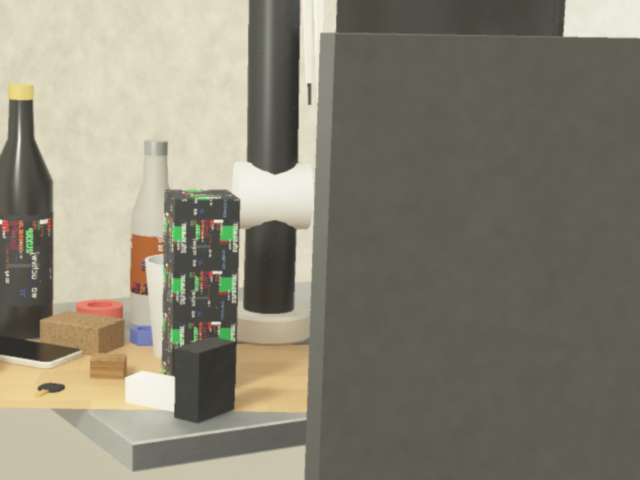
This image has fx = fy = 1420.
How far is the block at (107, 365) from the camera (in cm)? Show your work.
Real size ≈ 3.9 cm
Edge pixels: (90, 365), (126, 367)
Apparent size = √((126 - 90)² + (367 - 365)²) = 36 px
Depth = focal length × real size / apparent size = 1420 × 3.9 / 36 = 153.8 cm
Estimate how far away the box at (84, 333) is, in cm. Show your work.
Real size ≈ 9.7 cm
Edge pixels: (40, 327), (123, 339)
Apparent size = √((123 - 40)² + (339 - 327)²) = 84 px
Depth = focal length × real size / apparent size = 1420 × 9.7 / 84 = 164.0 cm
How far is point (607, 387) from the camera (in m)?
1.145
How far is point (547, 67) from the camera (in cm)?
105.8
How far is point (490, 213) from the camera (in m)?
1.053
